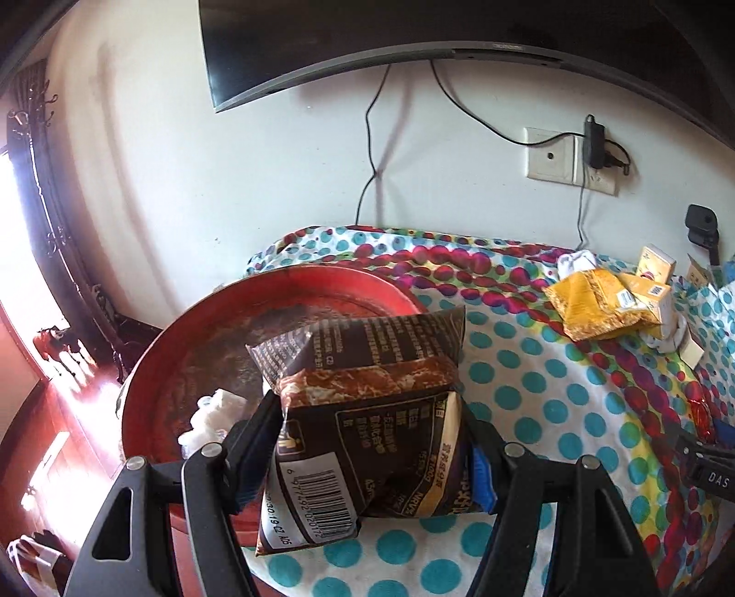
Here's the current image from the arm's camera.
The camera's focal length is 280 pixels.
What's the range from the camera to the red round tray @ [192, 340]?

32.0 centimetres

Give the depth of the polka-dot cloth @ [528, 394] relative to the camera.

20.5 centimetres

The yellow snack pouch @ [587, 308] vs the dark brown snack bag @ [367, 413]: is the first one nearer the camera? (Y/N)

N

Please tell me the depth of the point at [330, 554] as seen from the camera.

13.1 centimetres

Distance of the point at [380, 86] from camera < 20 centimetres? (Y/N)

N

Of the point at [303, 430] and the point at [345, 215], which is a longer way from the camera?

the point at [345, 215]

Quick one: the point at [352, 231] nearer the lens than the point at [527, 288]? (Y/N)

N

